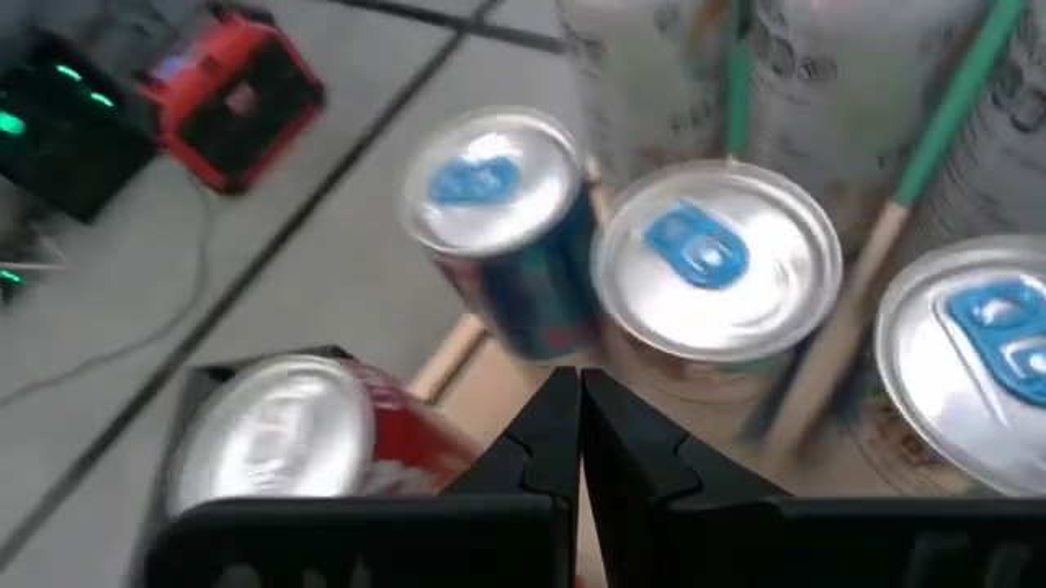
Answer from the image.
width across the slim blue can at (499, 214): 0.045 m
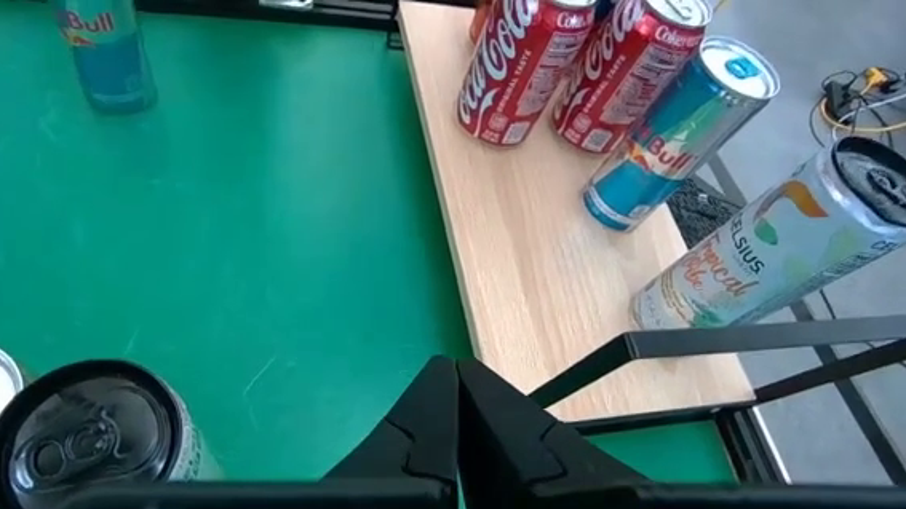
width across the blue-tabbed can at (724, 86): 0.047 m
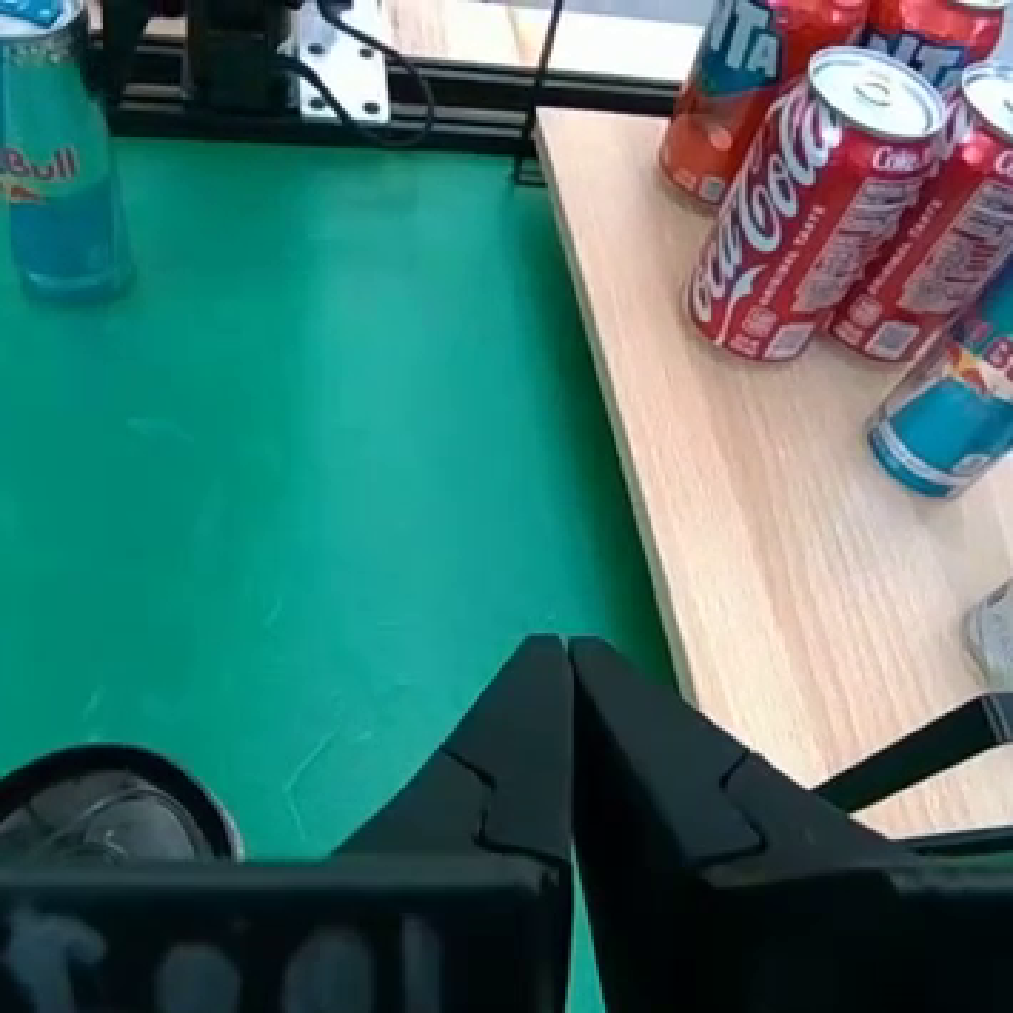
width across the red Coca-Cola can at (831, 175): 0.064 m
